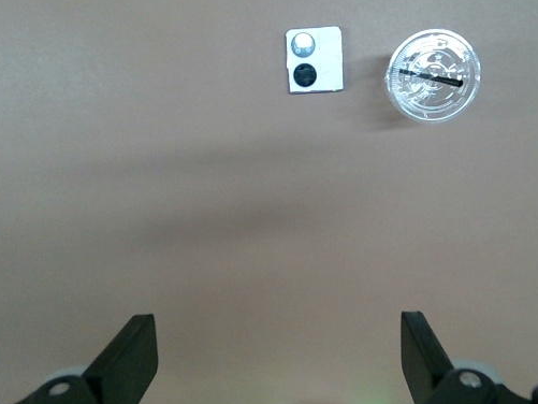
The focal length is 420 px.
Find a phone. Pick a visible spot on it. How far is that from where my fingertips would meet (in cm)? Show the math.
Where the fingertips would meet: pixel (279, 319), depth ≈ 16.4 cm
Phone: pixel (315, 60), depth ≈ 56.9 cm
Forward = object depth − fingertip depth = 56.9 − 16.4 = 40.5 cm
Right of the fingertips ≈ 2.3 cm
Down from the fingertips ≈ -20.7 cm
Total distance = √(forward² + right² + down²) = √(40.5² + 2.3² + (-20.7)²) = 45.5 cm
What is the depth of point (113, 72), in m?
0.59
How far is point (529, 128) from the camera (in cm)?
57.4
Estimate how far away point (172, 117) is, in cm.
59.7
